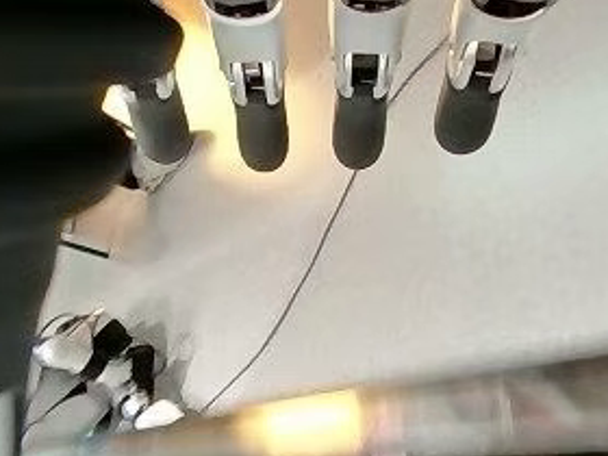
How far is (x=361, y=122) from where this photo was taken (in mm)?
185

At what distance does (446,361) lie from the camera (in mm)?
302

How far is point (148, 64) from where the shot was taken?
2.72 inches

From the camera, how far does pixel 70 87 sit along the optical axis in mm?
65

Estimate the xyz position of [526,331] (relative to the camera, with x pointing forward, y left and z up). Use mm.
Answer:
(281, -90, -42)

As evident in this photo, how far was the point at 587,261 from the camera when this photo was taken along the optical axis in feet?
0.899

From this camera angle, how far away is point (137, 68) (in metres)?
0.068

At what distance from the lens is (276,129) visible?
0.609 ft

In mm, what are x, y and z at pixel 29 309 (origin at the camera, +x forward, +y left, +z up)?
(77, 32, -9)

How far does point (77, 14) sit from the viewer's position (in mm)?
62

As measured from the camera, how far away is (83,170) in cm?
6.9

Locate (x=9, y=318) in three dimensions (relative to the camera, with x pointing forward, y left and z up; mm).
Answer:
(75, 33, -10)
